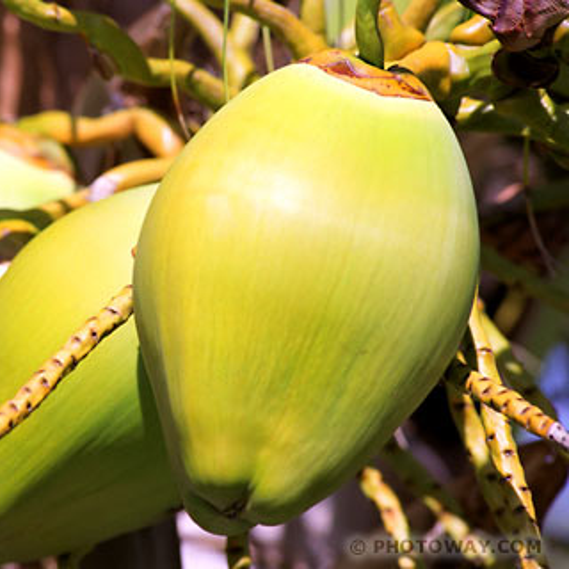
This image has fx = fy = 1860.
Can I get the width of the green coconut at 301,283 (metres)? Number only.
0.161

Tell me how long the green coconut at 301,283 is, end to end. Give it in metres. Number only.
0.235

